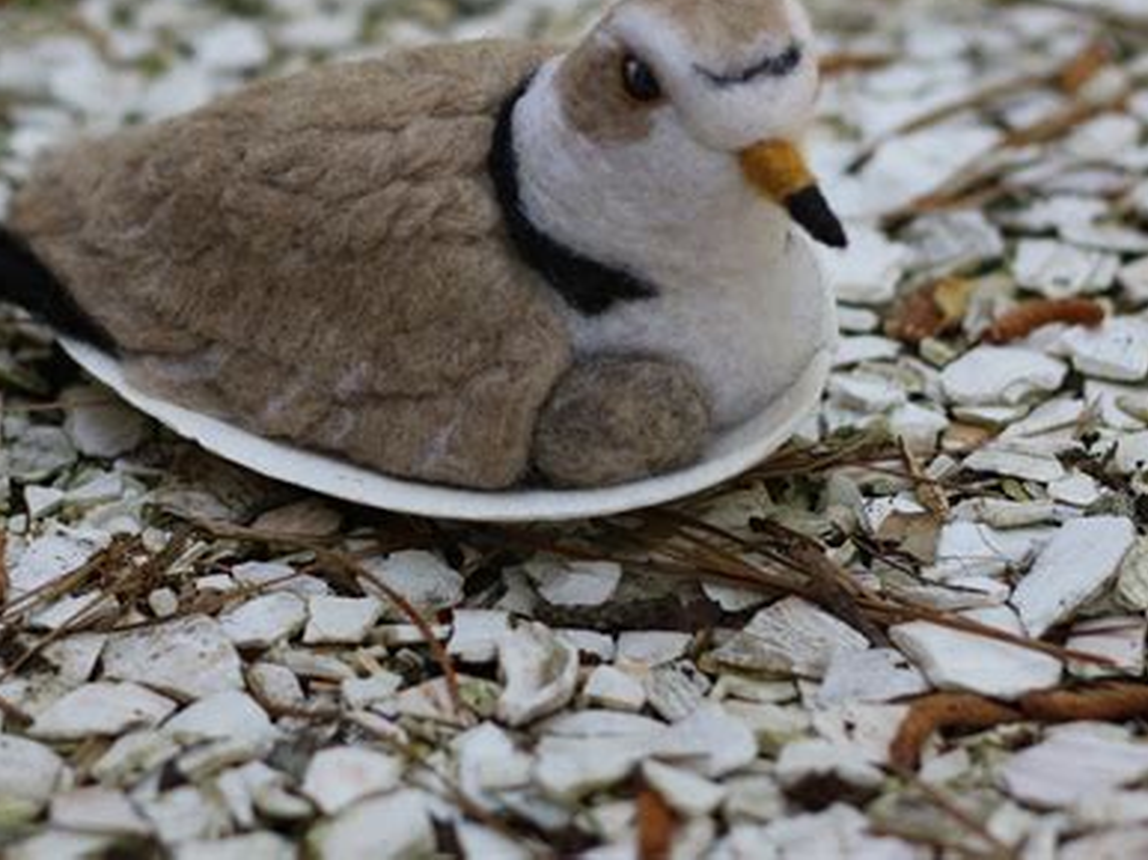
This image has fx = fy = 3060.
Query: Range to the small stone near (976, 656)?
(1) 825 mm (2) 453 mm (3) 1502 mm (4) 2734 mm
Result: (2) 453 mm
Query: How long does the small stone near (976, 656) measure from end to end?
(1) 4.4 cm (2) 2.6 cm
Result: (2) 2.6 cm
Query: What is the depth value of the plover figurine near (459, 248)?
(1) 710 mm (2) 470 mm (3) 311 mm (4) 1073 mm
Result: (2) 470 mm
